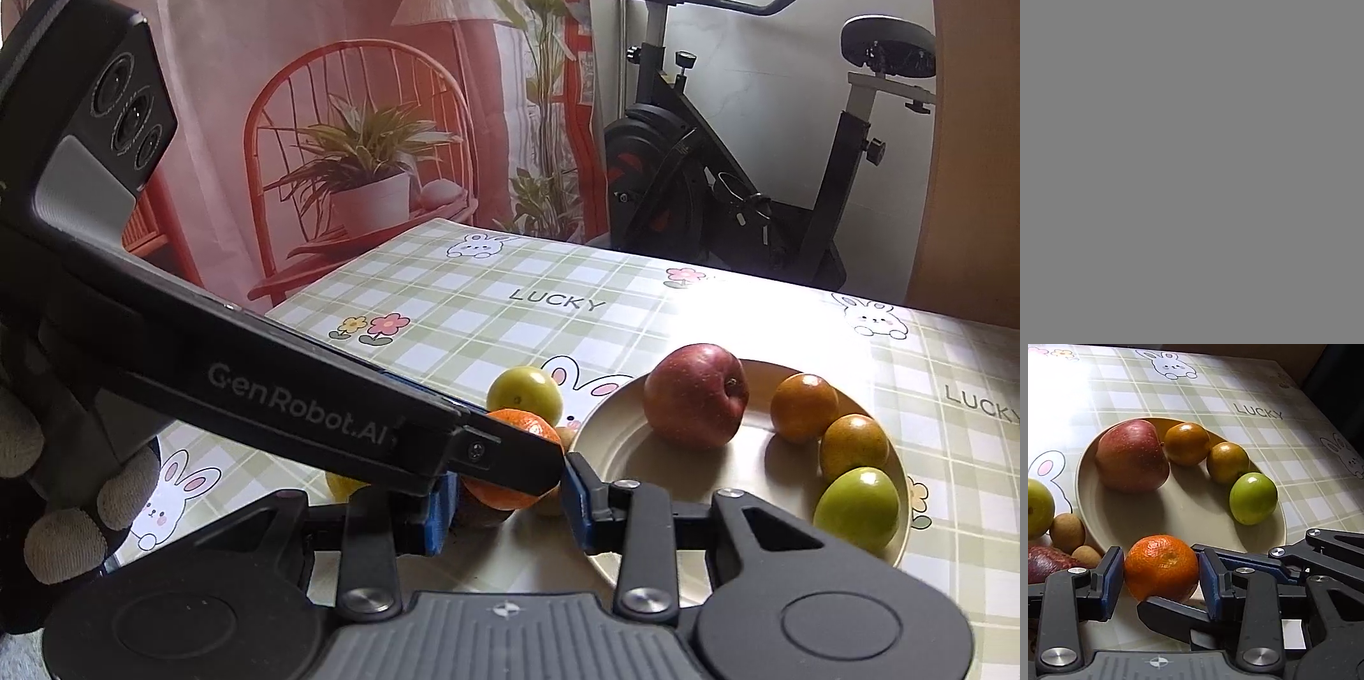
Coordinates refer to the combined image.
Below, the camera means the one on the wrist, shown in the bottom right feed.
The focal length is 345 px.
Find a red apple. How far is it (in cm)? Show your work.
Position in the image: (1130, 456)
Opposite edges: (1117, 425), (1142, 493)
Size in pixels = √((1142 - 1117)² + (493 - 425)²) = 72 px
Physical size ≈ 6.0 cm
Depth = focal length × physical size / size in pixels = 345 × 6.0 / 72 = 28.8 cm
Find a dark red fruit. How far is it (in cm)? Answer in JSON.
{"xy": [1038, 564], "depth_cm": 17.8}
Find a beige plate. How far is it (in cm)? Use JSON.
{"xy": [1121, 532], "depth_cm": 27.5}
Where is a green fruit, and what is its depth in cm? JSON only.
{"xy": [1253, 499], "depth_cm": 30.2}
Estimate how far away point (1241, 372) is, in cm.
57.1
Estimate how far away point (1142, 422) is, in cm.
28.4
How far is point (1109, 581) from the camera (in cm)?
11.8
